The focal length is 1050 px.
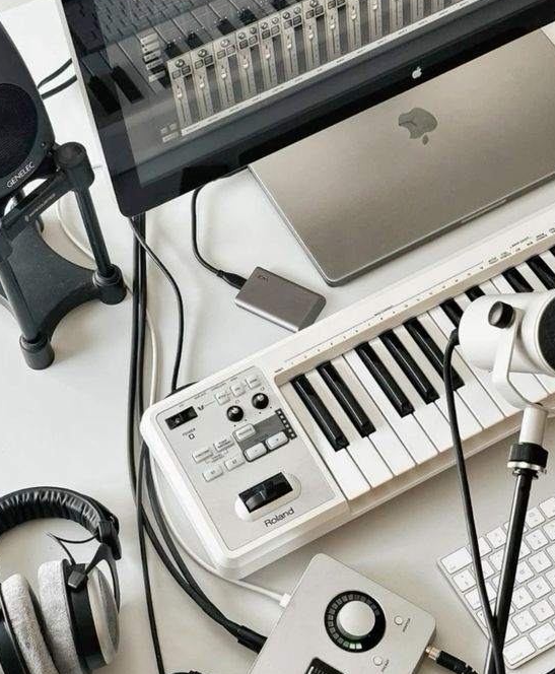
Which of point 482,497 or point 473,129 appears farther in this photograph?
point 473,129

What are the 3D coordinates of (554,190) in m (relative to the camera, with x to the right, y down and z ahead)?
(0.28, -0.15, 1.06)

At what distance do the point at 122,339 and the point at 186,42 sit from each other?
30 centimetres

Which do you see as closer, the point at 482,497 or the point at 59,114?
the point at 482,497

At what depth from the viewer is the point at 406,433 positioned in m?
0.89

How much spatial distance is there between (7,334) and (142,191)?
8.9 inches

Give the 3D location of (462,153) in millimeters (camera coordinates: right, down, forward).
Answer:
(186, -184, 1061)

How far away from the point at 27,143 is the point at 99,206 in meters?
0.23

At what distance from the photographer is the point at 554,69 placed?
3.63ft

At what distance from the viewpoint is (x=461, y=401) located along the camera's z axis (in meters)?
0.90

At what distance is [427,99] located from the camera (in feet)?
3.57

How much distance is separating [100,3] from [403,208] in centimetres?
38

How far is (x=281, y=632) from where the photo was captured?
0.81 meters

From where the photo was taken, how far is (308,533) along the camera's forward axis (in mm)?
857

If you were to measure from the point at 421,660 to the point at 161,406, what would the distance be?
29cm

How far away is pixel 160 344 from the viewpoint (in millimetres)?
1001

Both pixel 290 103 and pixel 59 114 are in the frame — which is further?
pixel 59 114

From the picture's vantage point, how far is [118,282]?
1.02 m

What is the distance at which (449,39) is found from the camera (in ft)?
3.19

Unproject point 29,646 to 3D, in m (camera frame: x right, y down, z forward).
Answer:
(-0.19, 0.23, 0.78)

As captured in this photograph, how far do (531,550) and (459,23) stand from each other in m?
0.48
